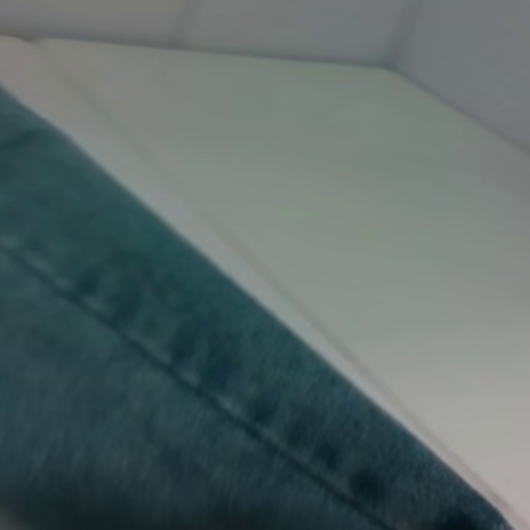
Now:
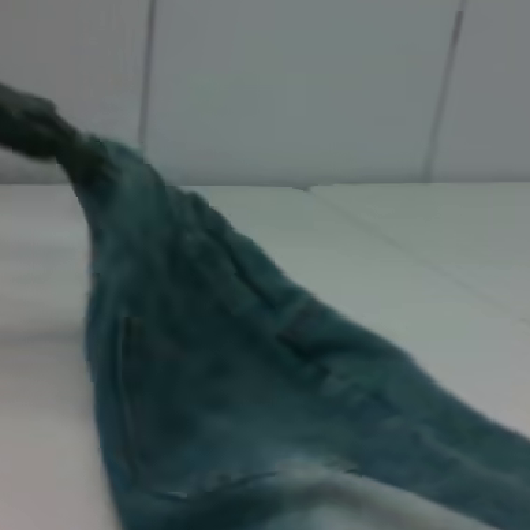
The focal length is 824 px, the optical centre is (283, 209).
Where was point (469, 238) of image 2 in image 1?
[202, 124]
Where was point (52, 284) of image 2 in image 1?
out of view
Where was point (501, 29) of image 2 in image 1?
out of view
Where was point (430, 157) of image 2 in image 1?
[187, 27]
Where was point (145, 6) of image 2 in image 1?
out of view
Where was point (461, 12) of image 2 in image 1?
out of view
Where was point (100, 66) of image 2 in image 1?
out of view
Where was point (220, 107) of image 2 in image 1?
out of view
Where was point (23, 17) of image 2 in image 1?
out of view
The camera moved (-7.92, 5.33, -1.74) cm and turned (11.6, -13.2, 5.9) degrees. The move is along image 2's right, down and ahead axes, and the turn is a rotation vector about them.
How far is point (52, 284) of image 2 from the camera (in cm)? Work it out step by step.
In image 1: out of view, so can't triangulate
Estimated depth ~ 61.7 cm
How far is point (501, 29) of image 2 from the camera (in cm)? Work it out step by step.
In image 1: out of view, so can't triangulate
Estimated depth ~ 100.6 cm
